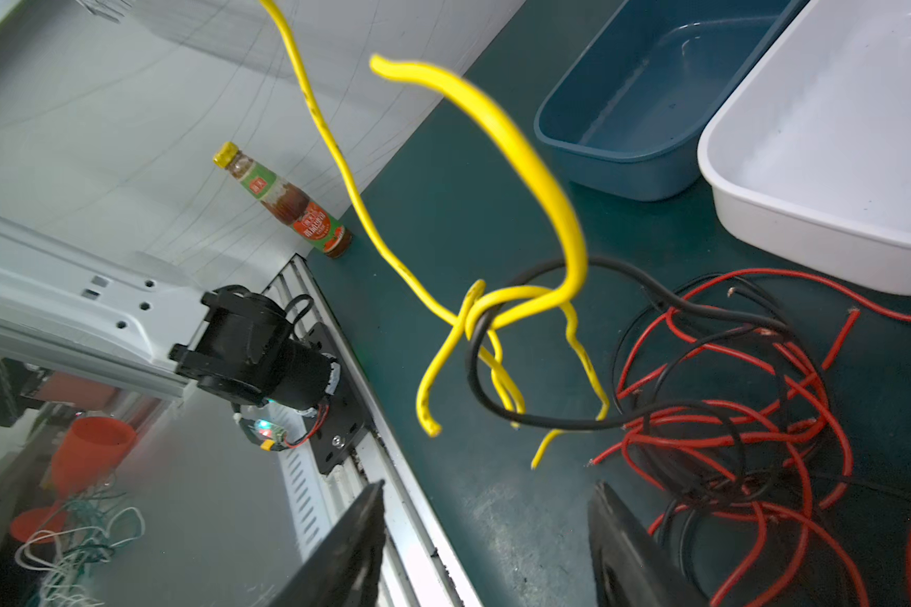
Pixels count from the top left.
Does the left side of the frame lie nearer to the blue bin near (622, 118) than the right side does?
no

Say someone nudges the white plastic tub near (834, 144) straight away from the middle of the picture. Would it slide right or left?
right

